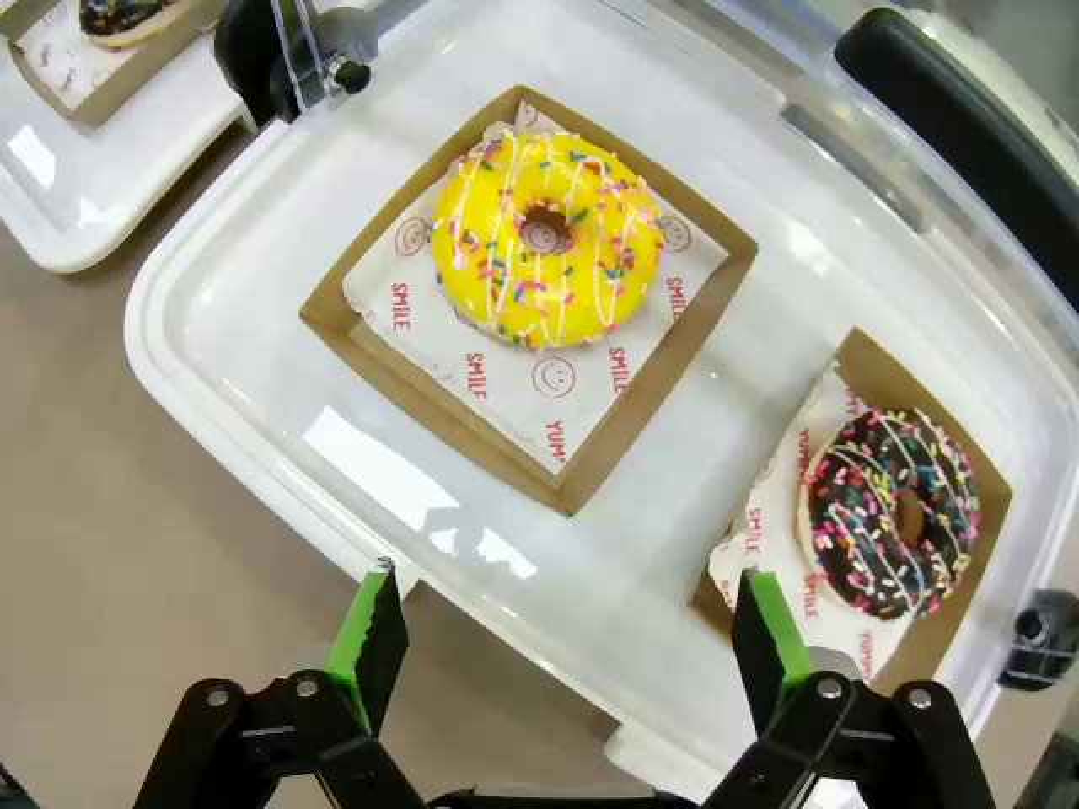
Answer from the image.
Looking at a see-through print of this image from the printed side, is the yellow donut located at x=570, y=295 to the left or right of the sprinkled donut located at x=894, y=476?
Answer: left
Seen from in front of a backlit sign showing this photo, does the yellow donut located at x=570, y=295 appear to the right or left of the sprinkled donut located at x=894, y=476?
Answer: left
